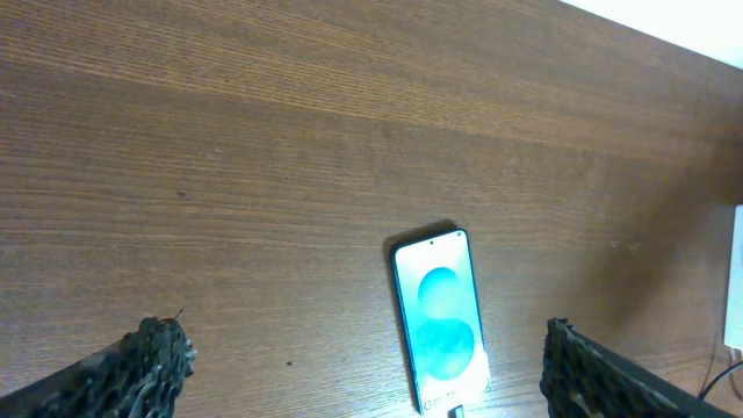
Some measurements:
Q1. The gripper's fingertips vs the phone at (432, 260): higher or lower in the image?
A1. lower

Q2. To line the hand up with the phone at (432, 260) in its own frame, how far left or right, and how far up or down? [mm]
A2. right 51mm / down 106mm

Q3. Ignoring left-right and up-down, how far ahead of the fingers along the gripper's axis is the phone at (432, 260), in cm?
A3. 19.6cm

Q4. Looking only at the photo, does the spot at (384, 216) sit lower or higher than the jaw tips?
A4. higher

